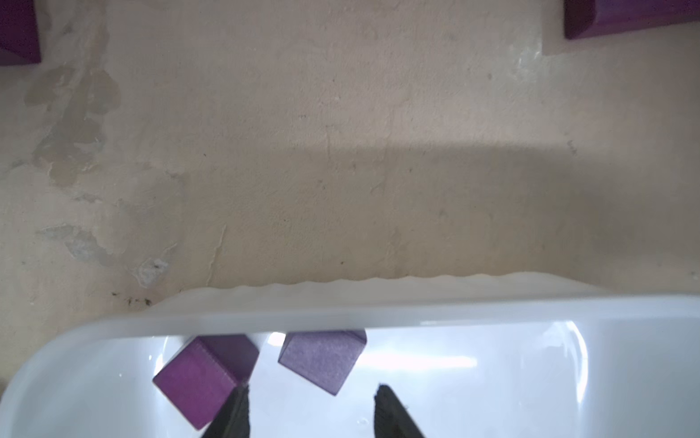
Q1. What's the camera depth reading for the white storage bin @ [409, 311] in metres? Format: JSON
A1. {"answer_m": 0.081}

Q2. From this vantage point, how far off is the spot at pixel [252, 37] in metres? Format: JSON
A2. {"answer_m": 0.134}

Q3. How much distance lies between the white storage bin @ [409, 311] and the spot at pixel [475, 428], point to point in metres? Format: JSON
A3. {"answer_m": 0.117}

